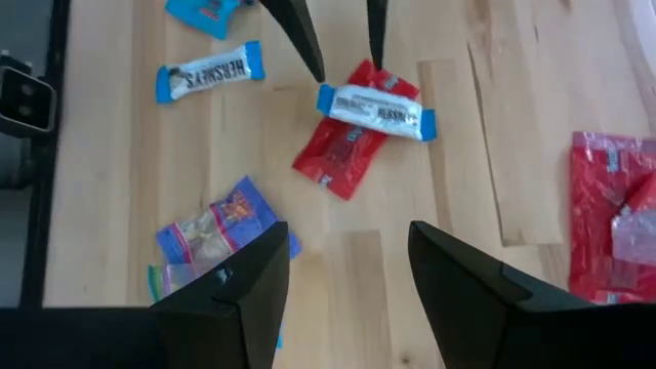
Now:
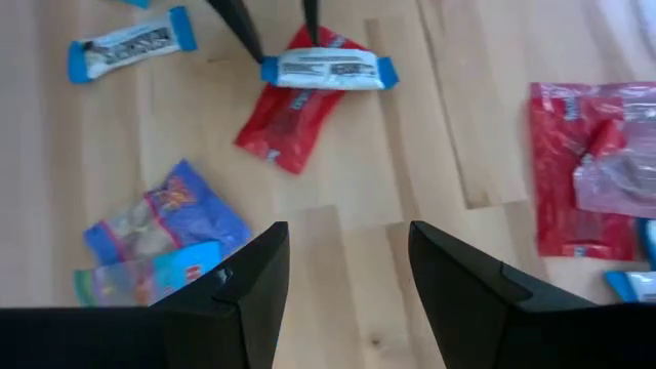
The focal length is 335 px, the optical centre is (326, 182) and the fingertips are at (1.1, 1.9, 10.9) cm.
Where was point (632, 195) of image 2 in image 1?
out of view
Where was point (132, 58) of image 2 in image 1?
[210, 84]
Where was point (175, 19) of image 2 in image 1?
[249, 52]
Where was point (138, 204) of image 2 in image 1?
[204, 212]
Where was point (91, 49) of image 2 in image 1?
[177, 74]
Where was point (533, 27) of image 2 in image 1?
[580, 79]
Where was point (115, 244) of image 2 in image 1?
[182, 246]
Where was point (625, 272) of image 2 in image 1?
out of view
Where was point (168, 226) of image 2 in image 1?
[229, 235]
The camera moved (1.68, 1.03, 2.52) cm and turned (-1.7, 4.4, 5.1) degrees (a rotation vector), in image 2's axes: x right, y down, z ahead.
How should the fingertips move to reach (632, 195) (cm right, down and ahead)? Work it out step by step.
Match in image 1: out of view, so can't triangulate
Depth by eye ≈ 21.6 cm
Right of the camera ≈ 20.0 cm
Down from the camera ≈ 0.8 cm
From the fingertips = (right, down, depth) − fingertips = (20.0, 0.8, 21.6) − (1.1, 1.9, 10.9) = (18.9, -1.1, 10.7) cm
Would closing now pinch that exact spot? no
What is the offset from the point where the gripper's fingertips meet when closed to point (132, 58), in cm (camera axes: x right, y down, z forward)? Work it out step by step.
Match in image 1: (210, 84)
Lens distortion: small
Corrected for the turn = (210, 84) rotated by (1.7, -4.4, -5.1) degrees = (170, 82)
Shift in x = 170 − 132 = 38 px
Pixels from centre = 170 − 326 = -156 px
Depth = (focal length × move right − pixels from centre × move ahead) / shift = (335 × 1.68 − (-156) × 2.52) / 38 = (562.8 − (-393.12)) / 38 = 955.92 / 38 = 25.2 cm
Right of the camera ≈ -14.8 cm
Down from the camera ≈ -9.4 cm
From the fingertips = (right, down, depth) − fingertips = (-14.8, -9.4, 25.2) − (1.1, 1.9, 10.9) = (-15.9, -11.3, 14.3) cm
Would closing now pinch that exact spot? no
